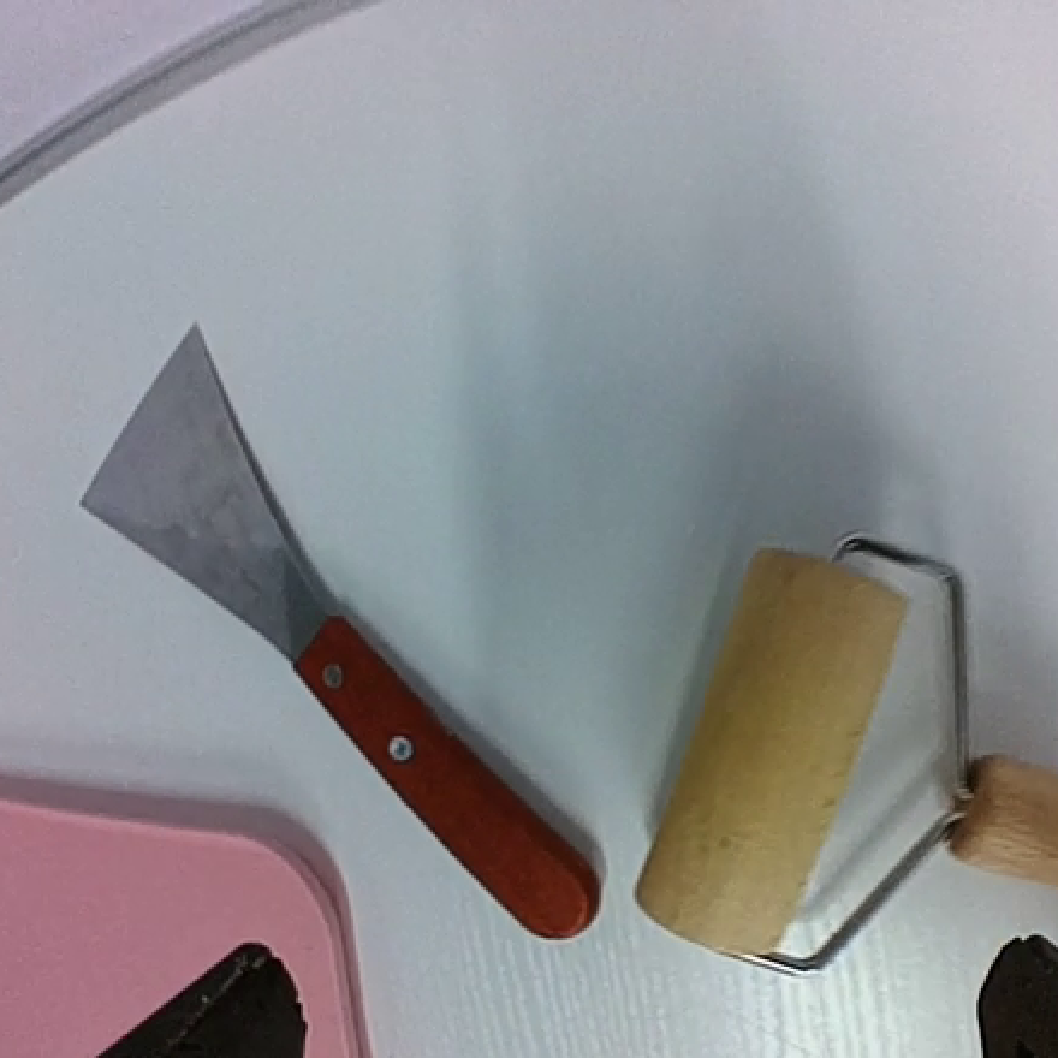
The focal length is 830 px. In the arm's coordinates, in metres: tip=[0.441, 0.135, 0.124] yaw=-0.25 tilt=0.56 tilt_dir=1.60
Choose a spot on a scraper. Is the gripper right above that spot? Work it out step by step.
Scraper: pixel (328, 650)
Going straight down, the gripper lands at: (729, 827)
Offset right in the image ≈ -0.119 m
Offset up in the image ≈ 0.041 m
Image right, in the arm's axes = (cos(yaw), sin(yaw)) = (cos(-0.25), sin(-0.25)) = (0.969, -0.247)
Image up, in the arm's axes = (-sin(yaw), cos(yaw)) = (0.247, 0.969)
Move = offset right × image right + offset up × image up = -0.119 × (0.969, -0.247) + 0.041 × (0.247, 0.969) = (-0.105, 0.069) m
Goal = tip + move = (0.441, 0.135) + (-0.105, 0.069) = (0.336, 0.204) m
Distance to move = √((-0.105)² + 0.069²) = 0.126 m
Lined up (within 0.02 m)? 0.126 ≥ 0.02, so no
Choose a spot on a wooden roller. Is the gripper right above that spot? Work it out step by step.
Wooden roller: pixel (775, 751)
Going straight down, the gripper lands at: (729, 827)
Offset right in the image ≈ 0.011 m
Offset up in the image ≈ 0.018 m
Image right, in the arm's axes = (cos(yaw), sin(yaw)) = (cos(-0.25), sin(-0.25)) = (0.969, -0.247)
Image up, in the arm's axes = (-sin(yaw), cos(yaw)) = (0.247, 0.969)
Move = offset right × image right + offset up × image up = 0.011 × (0.969, -0.247) + 0.018 × (0.247, 0.969) = (0.015, 0.015) m
Goal = tip + move = (0.441, 0.135) + (0.015, 0.015) = (0.456, 0.150) m
Distance to move = √(0.015² + 0.015²) = 0.021 m
Lined up (within 0.02 m)? 0.021 ≥ 0.02, so no
